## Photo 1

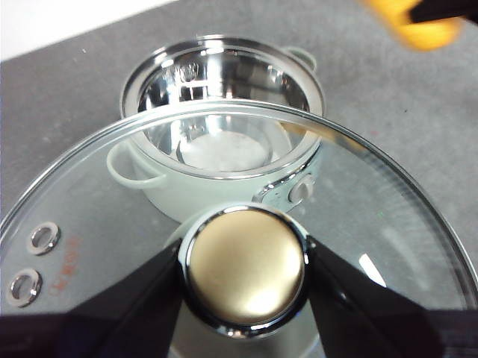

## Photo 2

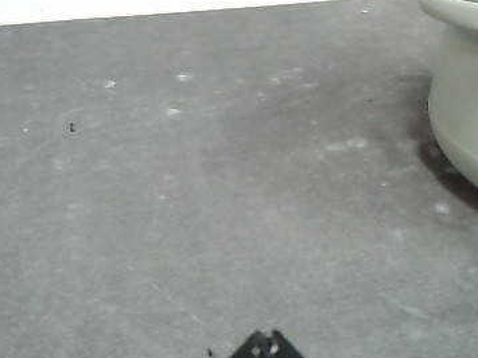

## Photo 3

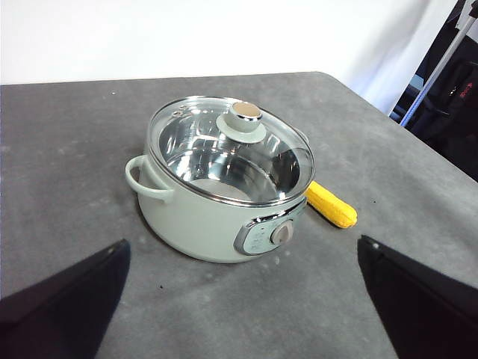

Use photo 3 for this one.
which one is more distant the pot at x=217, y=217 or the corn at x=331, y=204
The corn

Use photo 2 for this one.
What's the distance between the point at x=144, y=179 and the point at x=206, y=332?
14.7 centimeters

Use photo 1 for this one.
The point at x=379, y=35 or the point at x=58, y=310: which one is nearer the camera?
The point at x=58, y=310

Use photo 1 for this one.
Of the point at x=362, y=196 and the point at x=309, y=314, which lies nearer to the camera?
The point at x=309, y=314

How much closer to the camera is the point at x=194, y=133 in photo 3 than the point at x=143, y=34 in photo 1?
16.2 centimeters

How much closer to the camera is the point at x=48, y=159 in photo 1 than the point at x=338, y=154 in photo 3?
29.8 centimeters

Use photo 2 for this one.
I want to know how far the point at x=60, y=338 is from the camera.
28.0 centimeters

